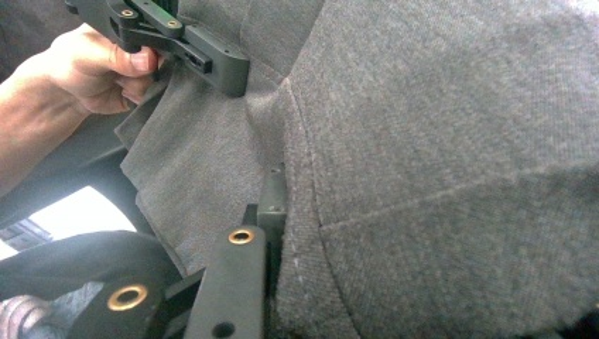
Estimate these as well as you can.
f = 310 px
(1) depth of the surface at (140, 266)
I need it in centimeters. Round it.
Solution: 28
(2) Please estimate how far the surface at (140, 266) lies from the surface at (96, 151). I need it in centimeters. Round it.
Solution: 17
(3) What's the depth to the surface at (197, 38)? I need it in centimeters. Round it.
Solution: 17
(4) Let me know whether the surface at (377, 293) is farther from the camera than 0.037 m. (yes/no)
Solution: yes
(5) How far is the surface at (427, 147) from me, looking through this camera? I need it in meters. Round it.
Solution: 0.06
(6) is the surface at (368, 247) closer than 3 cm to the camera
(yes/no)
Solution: no
